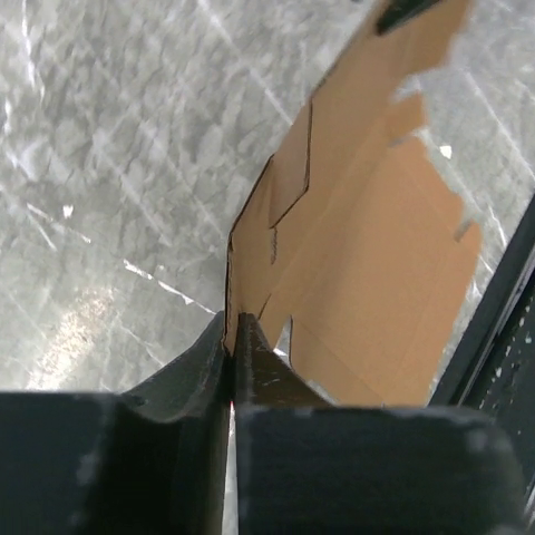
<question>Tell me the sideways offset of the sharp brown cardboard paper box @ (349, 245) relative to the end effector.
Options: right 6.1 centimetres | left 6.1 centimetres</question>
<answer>right 6.1 centimetres</answer>
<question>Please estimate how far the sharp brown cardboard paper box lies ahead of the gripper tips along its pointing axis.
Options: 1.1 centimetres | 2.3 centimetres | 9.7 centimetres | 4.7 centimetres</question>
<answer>9.7 centimetres</answer>
